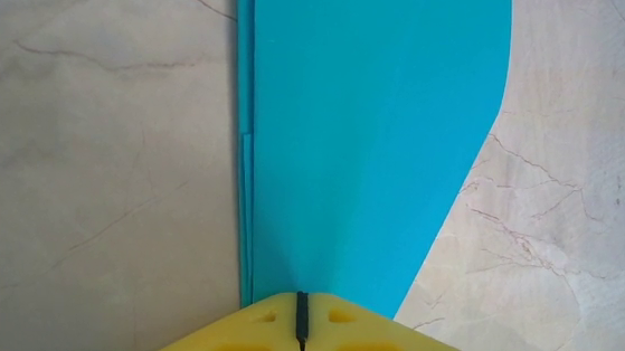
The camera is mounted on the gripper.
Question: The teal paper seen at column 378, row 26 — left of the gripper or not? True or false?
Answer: false

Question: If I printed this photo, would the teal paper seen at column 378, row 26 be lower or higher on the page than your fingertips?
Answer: higher

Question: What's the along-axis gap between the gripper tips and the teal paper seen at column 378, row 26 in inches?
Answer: 1.3 in

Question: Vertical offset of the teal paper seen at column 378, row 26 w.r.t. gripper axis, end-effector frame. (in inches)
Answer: 2.2 in up

